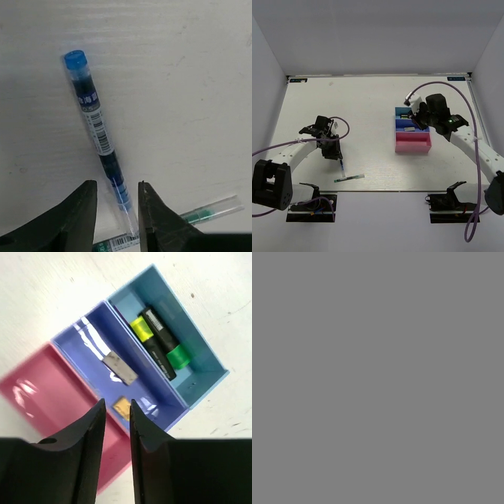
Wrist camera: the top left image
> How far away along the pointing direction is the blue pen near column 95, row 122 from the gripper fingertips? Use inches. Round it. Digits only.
1
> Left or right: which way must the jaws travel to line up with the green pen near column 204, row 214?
right
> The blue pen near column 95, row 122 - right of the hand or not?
No.
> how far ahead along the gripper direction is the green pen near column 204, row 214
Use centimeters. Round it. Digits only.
3
